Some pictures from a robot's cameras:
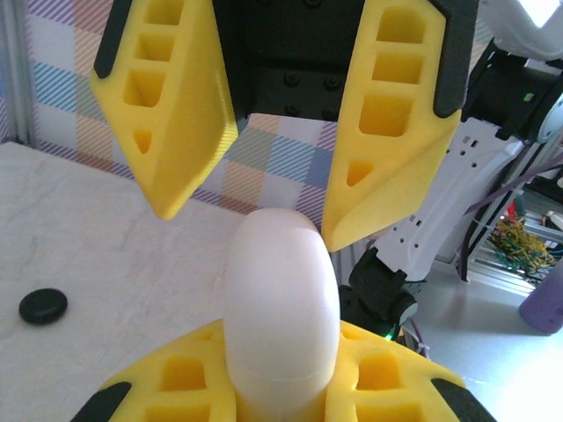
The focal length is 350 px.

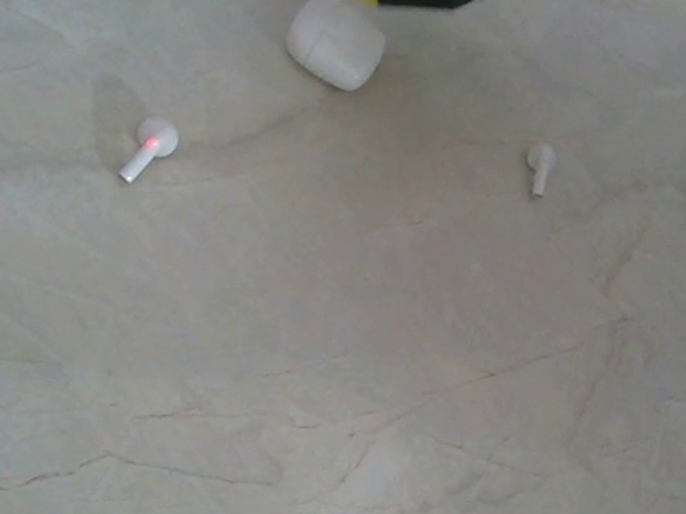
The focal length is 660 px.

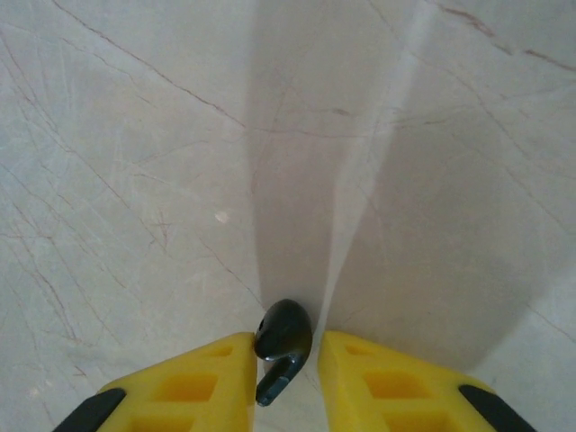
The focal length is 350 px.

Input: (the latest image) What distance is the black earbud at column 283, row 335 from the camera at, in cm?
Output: Close to 8.5 centimetres.
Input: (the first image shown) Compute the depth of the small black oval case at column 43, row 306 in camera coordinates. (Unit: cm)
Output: Looks like 40.4 centimetres.
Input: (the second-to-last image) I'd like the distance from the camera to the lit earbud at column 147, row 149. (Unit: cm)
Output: Depth: 27.5 centimetres.
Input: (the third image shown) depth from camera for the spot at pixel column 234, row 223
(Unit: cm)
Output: 9.7 centimetres from the camera.
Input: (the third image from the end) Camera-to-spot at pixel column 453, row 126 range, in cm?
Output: That's 7.2 centimetres.
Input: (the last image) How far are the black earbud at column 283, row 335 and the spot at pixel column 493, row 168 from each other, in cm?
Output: It's about 6.0 centimetres.
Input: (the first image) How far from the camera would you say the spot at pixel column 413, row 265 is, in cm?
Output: Roughly 41.5 centimetres.
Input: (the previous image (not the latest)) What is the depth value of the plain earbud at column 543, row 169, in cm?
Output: Roughly 36.1 centimetres from the viewpoint.
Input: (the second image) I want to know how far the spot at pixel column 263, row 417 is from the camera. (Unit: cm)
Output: It's roughly 24.9 centimetres from the lens.
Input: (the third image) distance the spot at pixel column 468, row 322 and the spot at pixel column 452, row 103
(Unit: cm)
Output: Roughly 4.9 centimetres.
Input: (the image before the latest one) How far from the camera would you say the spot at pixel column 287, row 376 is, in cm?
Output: Close to 26.1 centimetres.
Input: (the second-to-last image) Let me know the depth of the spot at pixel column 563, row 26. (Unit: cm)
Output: Somewhere near 44.5 centimetres.
